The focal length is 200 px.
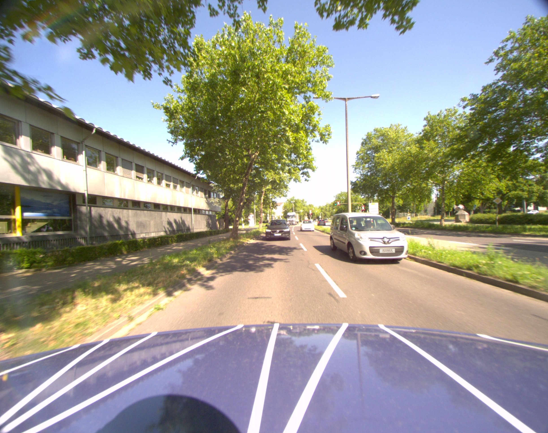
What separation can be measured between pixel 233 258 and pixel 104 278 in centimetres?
450

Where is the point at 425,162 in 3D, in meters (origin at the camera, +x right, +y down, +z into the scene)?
(18.36, -6.47, 24.41)

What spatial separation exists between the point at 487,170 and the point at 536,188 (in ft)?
76.4

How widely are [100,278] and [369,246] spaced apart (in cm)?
941

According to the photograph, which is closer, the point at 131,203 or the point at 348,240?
the point at 348,240

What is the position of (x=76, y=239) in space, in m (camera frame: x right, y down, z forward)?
(-13.36, 1.62, 14.07)

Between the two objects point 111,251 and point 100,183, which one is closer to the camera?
point 111,251

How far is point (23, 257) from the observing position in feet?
25.6

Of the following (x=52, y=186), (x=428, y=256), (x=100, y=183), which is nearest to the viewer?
(x=428, y=256)

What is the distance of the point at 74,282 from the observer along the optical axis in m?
6.54

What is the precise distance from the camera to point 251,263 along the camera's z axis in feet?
26.3

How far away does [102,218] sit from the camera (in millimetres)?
16052

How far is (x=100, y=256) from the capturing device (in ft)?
32.8

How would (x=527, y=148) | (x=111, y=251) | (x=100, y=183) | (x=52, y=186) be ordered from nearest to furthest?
(x=111, y=251)
(x=52, y=186)
(x=100, y=183)
(x=527, y=148)

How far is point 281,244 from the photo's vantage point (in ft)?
45.5

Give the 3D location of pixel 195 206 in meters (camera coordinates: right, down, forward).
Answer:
(-11.42, -1.43, 30.34)

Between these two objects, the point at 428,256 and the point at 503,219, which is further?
the point at 503,219

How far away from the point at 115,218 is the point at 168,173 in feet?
28.2

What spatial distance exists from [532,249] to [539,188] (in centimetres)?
3828

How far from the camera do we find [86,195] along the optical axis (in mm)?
14388

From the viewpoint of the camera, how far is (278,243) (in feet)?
47.0

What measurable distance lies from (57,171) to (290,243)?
49.5ft

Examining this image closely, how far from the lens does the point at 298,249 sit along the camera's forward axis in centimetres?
1133
